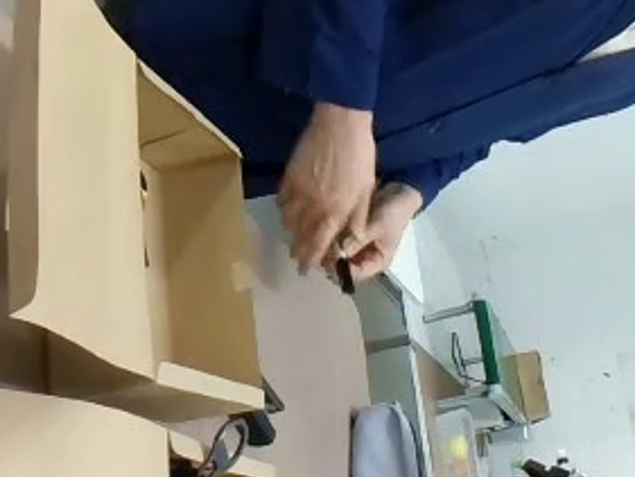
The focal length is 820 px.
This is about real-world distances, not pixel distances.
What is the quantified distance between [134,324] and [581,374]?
3.43m

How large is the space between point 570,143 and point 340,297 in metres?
2.47

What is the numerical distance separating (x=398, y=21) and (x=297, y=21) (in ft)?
0.47

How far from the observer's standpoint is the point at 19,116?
1.258 feet

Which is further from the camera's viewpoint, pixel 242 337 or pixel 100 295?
pixel 242 337

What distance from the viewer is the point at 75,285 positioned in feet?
1.34

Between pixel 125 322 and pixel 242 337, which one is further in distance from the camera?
pixel 242 337

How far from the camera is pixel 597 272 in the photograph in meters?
3.79

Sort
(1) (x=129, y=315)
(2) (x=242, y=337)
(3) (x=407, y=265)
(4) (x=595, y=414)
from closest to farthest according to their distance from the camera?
1. (1) (x=129, y=315)
2. (2) (x=242, y=337)
3. (3) (x=407, y=265)
4. (4) (x=595, y=414)

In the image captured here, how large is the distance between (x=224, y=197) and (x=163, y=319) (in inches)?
4.85

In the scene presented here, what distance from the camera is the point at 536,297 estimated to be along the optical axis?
3.84 metres

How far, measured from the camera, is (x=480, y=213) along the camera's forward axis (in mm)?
3840

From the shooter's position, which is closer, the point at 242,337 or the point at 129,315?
the point at 129,315

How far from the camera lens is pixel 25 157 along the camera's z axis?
1.229 feet

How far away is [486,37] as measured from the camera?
2.610 feet

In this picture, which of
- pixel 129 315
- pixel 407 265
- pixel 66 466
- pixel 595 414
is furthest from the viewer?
pixel 595 414

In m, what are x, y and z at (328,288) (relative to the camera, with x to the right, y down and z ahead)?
(0.017, 0.073, 1.207)

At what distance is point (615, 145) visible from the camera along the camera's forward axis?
344.2 cm

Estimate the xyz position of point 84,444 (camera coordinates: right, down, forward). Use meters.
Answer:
(-0.130, 0.112, 0.433)

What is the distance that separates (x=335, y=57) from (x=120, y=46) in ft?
0.68

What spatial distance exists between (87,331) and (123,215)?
11.7cm

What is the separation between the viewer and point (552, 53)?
815 millimetres

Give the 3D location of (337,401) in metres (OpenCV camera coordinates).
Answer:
(0.028, 0.228, 1.133)
